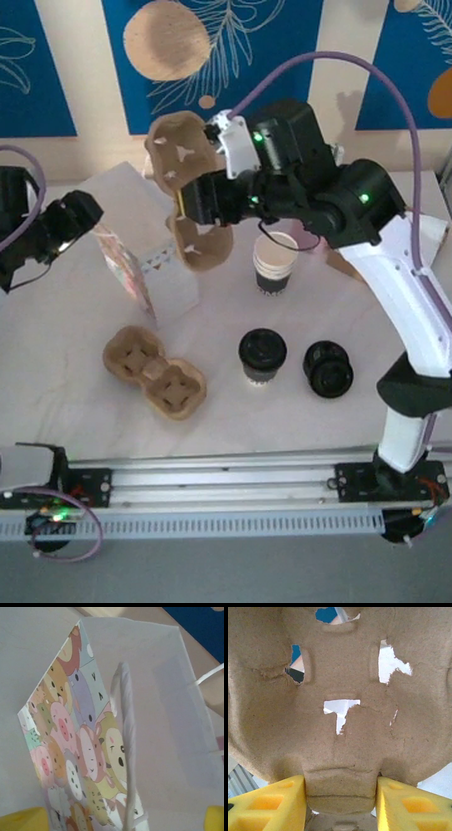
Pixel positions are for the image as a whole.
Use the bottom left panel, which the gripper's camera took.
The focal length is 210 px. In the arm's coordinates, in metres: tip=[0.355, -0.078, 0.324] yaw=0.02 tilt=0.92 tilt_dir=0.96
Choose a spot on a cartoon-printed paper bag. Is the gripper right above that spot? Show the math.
Cartoon-printed paper bag: pixel (84, 759)
Going straight down, the gripper lands at: (5, 799)
Error right in the image ≈ 0.035 m
Error up in the image ≈ 0.042 m
Image right, in the arm's axes = (cos(yaw), sin(yaw)) = (cos(0.02), sin(0.02)) = (1.000, 0.020)
Image up, in the arm's axes = (-sin(yaw), cos(yaw)) = (-0.020, 1.000)
Move = error right · image right + error up · image up = 0.035 · (1.000, 0.020) + 0.042 · (-0.020, 1.000) = (0.034, 0.043) m
New position = tip + move = (0.355, -0.078) + (0.034, 0.043) = (0.389, -0.035) m
Distance to move = √(0.034² + 0.043²) = 0.055 m
Lined up (within 0.02 m)? 0.055 ≥ 0.02, so no
